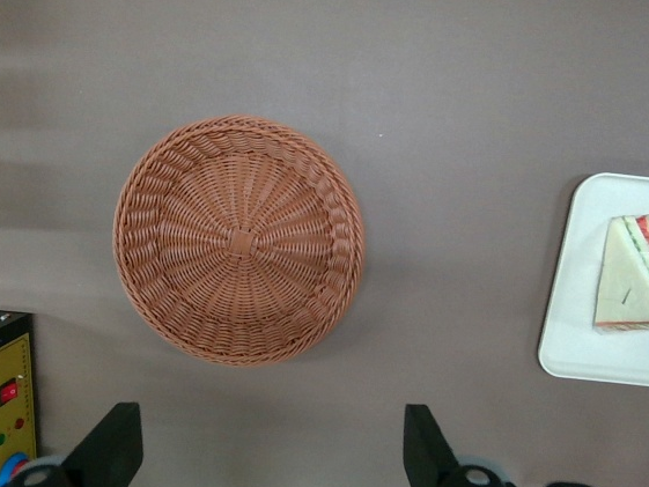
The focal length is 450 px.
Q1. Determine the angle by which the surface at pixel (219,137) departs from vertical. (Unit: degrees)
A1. 30 deg

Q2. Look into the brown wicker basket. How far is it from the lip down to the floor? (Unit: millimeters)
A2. 47 millimetres

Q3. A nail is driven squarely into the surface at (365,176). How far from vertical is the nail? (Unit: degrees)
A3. 0 deg

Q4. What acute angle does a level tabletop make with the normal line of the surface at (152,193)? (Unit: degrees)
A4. 34 deg

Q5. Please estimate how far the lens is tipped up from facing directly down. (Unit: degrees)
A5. 9 deg

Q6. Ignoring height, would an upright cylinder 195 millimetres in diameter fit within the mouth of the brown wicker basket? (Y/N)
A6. Y

